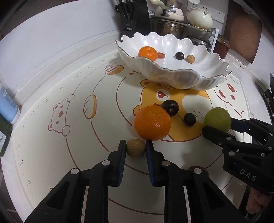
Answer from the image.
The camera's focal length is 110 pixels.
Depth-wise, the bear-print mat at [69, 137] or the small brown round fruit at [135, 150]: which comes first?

Depth-wise, of the bear-print mat at [69, 137] and the small brown round fruit at [135, 150], the nearer is the small brown round fruit.

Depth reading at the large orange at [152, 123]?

The large orange at [152, 123] is at a depth of 0.113 m.

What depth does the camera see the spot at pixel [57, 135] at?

Relative to the camera, the spot at pixel [57, 135] sits at a depth of 0.139 m.

